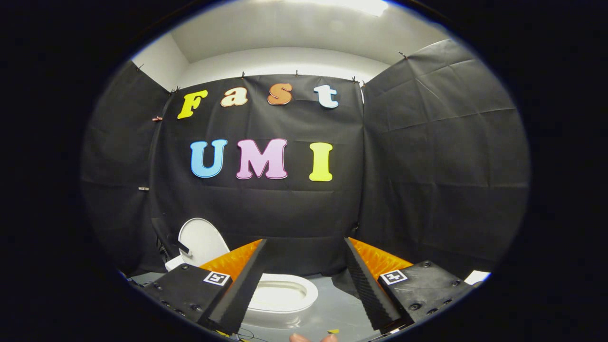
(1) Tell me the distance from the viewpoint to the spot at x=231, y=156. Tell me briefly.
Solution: The spot at x=231, y=156 sits 1.03 meters from the camera.
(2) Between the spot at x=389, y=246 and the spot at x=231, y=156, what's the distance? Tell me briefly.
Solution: The spot at x=389, y=246 and the spot at x=231, y=156 are 1.35 meters apart.
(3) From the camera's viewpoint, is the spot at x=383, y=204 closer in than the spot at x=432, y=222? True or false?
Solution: false
